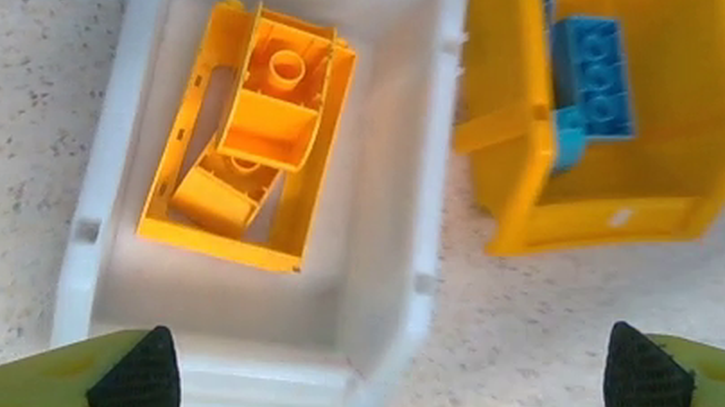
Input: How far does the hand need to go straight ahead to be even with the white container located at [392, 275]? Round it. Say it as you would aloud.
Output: thirteen centimetres
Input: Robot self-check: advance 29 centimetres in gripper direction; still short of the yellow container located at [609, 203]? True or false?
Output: false
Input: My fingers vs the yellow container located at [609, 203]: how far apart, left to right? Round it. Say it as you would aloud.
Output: right ten centimetres
